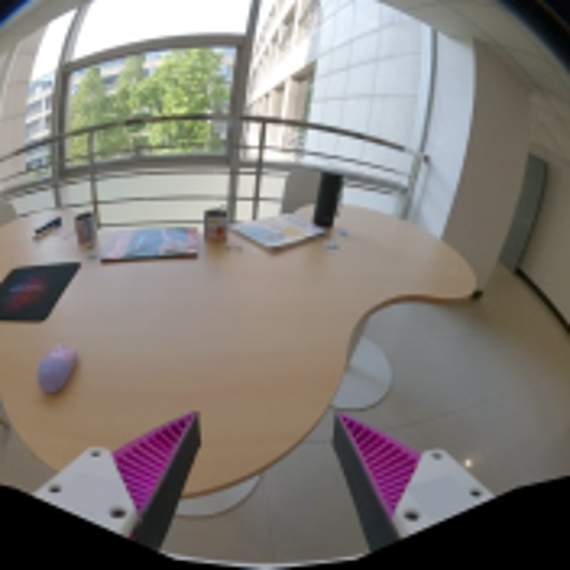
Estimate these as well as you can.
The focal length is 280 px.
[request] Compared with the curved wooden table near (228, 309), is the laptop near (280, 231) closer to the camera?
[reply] No
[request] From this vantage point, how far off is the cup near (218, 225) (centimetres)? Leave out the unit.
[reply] 77.8
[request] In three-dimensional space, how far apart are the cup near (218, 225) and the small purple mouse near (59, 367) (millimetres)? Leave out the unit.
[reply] 565
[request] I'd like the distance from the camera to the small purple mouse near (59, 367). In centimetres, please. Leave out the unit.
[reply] 32.8
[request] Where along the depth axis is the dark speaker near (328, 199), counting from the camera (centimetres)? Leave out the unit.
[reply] 98.2
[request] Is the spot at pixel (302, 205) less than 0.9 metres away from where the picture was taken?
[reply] No
